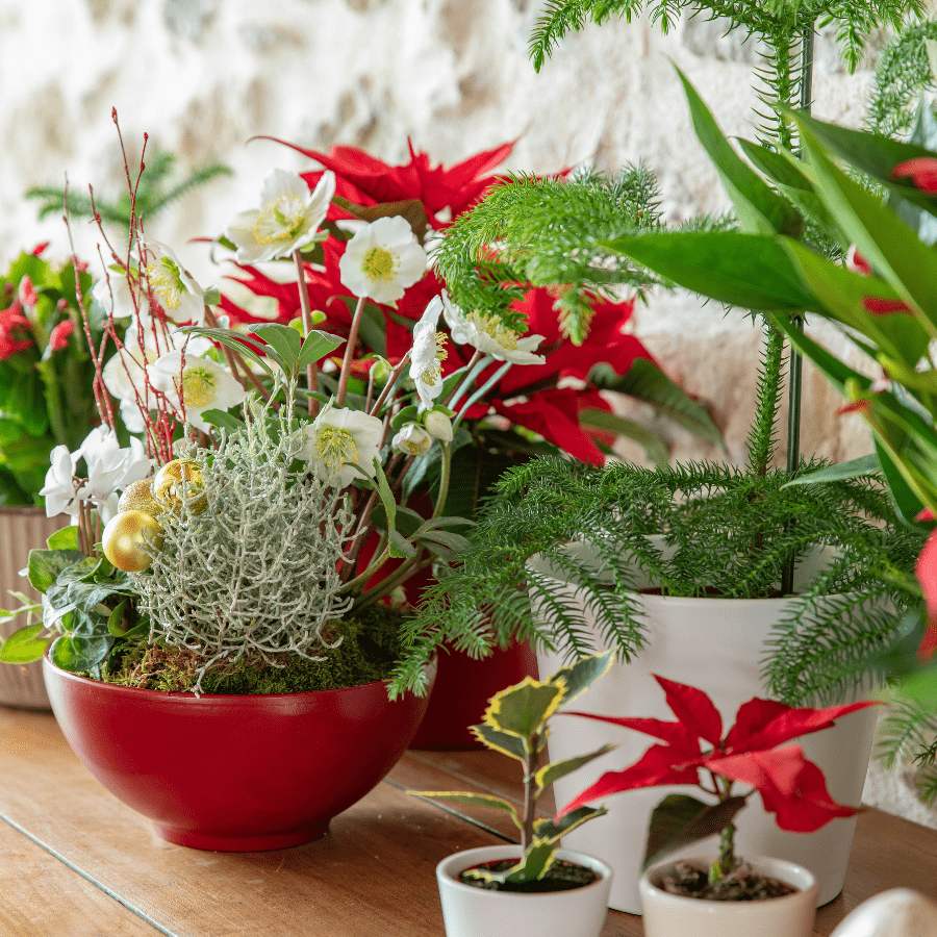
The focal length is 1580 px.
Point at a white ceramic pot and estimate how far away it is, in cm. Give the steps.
Position in the image: (728, 681)
Edge pixels: (540, 653), (850, 834)
Size in the image = √((850 - 540)² + (834 - 653)²) = 359 px
Physical size ≈ 21.6 cm
Distance = focal length · physical size / size in the image = 1580 · 21.6 / 359 = 95.1 cm
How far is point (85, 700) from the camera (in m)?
1.038
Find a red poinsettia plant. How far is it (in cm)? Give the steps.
Position in the image: (388, 328)
Edge pixels: (280, 141), (663, 453)
Size in the image = √((663 - 280)² + (453 - 141)²) = 494 px
Physical size ≈ 40.7 cm
Distance = focal length · physical size / size in the image = 1580 · 40.7 / 494 = 130.2 cm
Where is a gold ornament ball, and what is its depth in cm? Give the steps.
Position in the image: (131, 540)
Edge pixels: (118, 568), (144, 513)
Size in the image = √((144 - 118)² + (568 - 513)²) = 61 px
Physical size ≈ 3.9 cm
Distance = focal length · physical size / size in the image = 1580 · 3.9 / 61 = 101.0 cm
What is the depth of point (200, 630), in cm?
102.6
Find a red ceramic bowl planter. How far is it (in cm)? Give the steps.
Position in the image: (233, 755)
Edge pixels: (71, 745), (396, 761)
Size in the image = √((396 - 71)² + (761 - 745)²) = 325 px
Physical size ≈ 21.2 cm
Distance = focal length · physical size / size in the image = 1580 · 21.2 / 325 = 103.1 cm
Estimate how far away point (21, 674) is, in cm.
142.3
